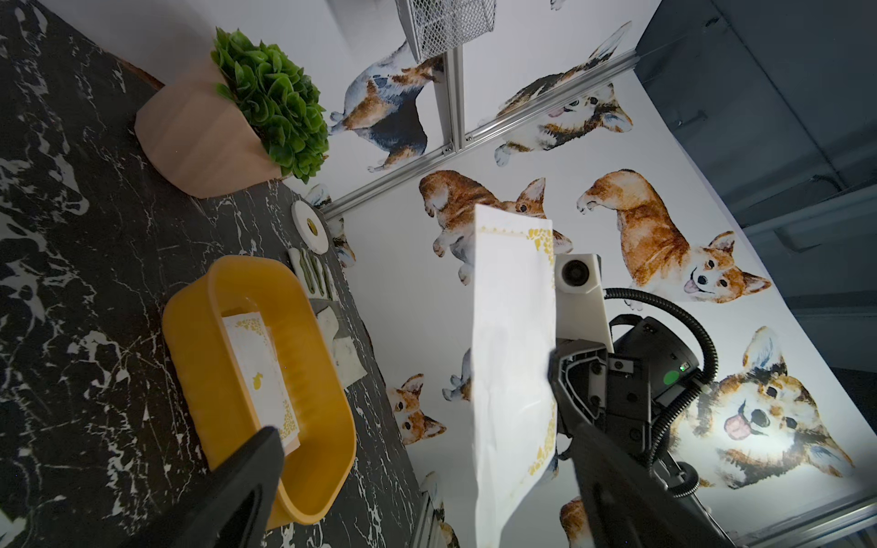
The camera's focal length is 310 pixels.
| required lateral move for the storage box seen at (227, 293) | left |
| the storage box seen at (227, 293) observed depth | 13.4 inches |
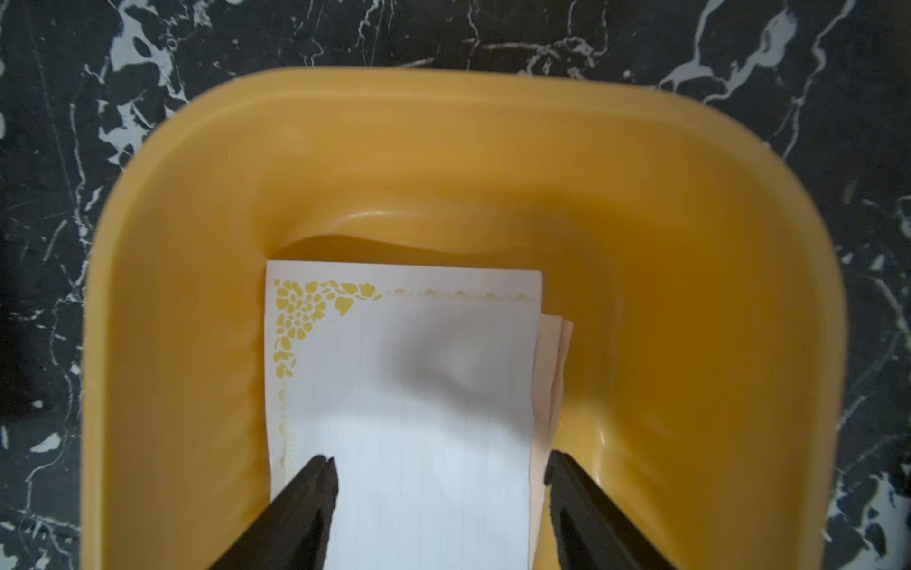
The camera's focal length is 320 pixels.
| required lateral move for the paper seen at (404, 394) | left |
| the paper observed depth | 4.5 inches |
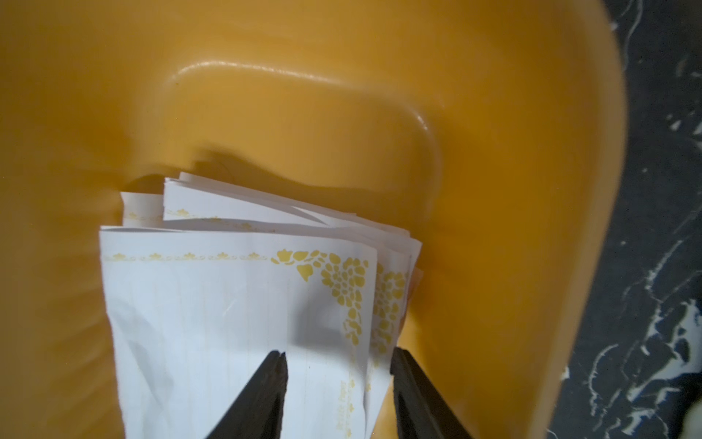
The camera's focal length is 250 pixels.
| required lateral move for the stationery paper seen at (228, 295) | left |
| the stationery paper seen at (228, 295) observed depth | 3.8 inches |
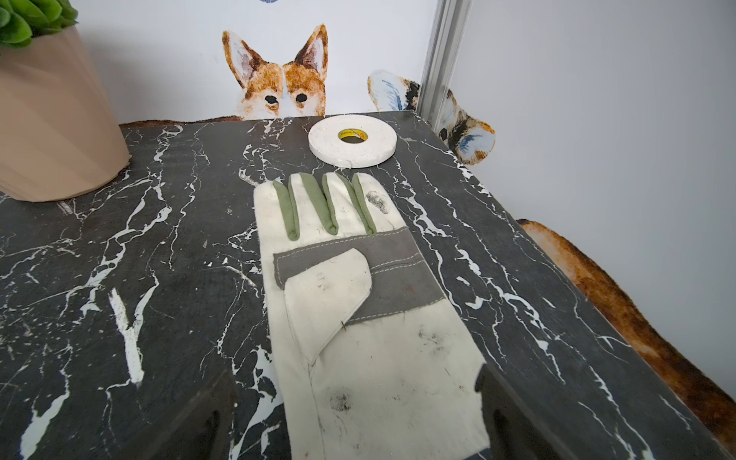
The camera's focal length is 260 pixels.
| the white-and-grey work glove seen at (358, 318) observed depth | 7.3 inches |
